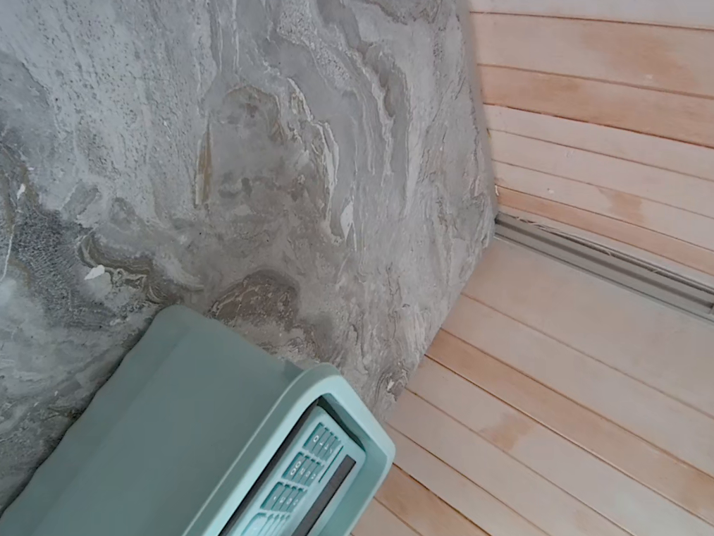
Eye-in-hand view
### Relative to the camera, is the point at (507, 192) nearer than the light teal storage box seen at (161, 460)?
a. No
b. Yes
a. No

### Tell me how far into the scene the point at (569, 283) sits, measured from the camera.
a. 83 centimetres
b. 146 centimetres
a. 83 centimetres

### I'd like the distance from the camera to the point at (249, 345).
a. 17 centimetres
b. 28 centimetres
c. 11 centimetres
b. 28 centimetres

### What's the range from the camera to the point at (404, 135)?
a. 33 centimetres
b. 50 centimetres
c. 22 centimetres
b. 50 centimetres

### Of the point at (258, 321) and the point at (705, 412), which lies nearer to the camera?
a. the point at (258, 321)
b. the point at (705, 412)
a. the point at (258, 321)

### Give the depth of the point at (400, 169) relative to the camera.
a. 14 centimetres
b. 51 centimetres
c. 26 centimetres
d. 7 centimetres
b. 51 centimetres

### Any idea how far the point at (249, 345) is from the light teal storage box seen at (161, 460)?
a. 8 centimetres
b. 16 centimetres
a. 8 centimetres

